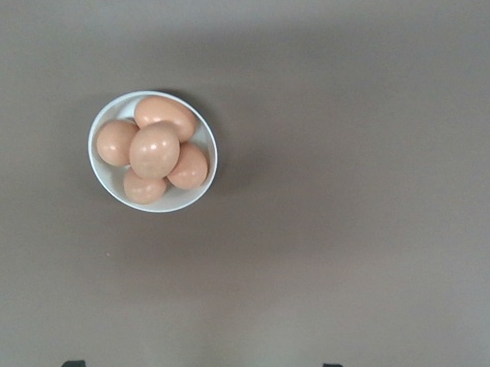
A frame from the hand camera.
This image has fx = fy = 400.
Of the small bowl and the egg at x=154, y=109, the camera is closer to the egg.
Width-wise, the small bowl comes in at 12 centimeters.
